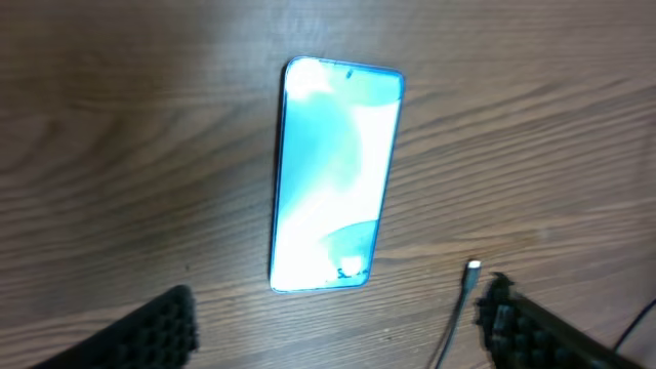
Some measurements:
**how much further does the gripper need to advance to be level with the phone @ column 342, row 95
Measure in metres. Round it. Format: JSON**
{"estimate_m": 0.13}

